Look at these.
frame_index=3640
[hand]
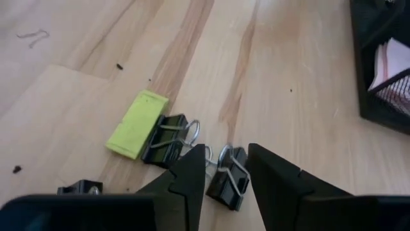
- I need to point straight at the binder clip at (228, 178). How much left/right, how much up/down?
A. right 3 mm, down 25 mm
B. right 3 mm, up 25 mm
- A
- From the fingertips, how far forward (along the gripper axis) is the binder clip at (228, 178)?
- 10 mm
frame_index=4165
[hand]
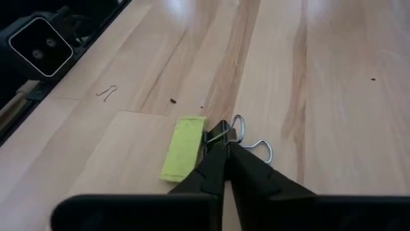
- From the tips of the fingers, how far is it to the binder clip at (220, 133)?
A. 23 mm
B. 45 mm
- A
